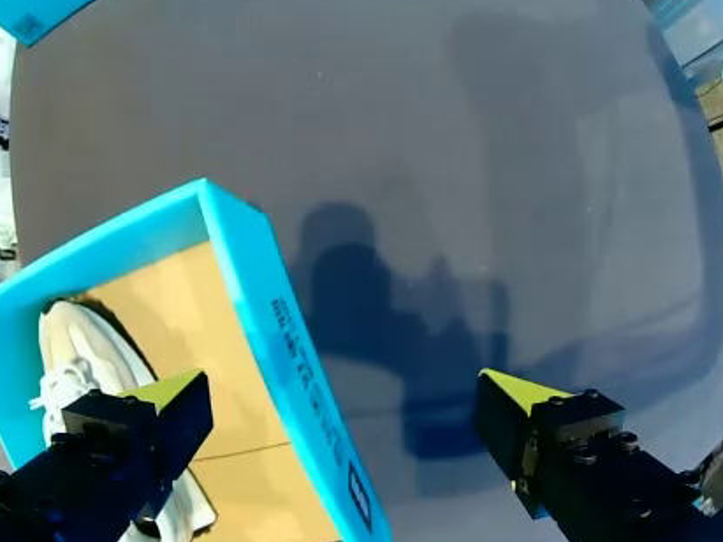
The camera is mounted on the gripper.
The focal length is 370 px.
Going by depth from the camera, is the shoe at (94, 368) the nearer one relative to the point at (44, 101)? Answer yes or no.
Yes.

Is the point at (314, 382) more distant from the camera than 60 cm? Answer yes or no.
No.

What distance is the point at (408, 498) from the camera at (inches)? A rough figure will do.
I'd estimate 14 in.

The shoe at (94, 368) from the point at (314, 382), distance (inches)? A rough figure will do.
Close to 8 in.

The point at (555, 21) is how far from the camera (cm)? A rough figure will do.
34 cm.

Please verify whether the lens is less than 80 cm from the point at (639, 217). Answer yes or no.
Yes.

